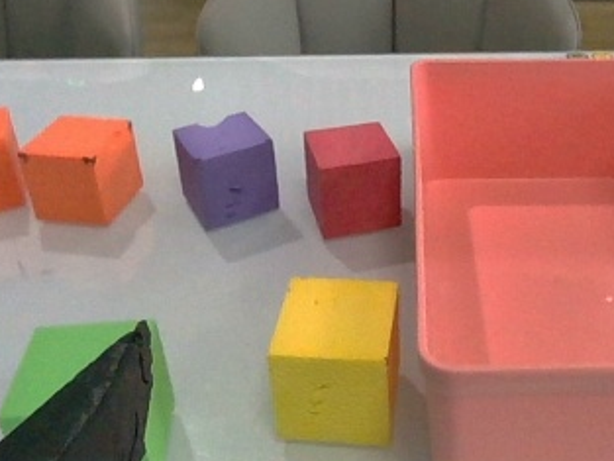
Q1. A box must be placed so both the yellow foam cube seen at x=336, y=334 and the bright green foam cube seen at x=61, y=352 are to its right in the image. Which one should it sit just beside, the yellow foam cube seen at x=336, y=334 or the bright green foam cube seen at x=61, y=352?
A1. the bright green foam cube

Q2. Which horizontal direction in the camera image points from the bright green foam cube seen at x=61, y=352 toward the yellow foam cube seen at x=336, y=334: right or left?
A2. right

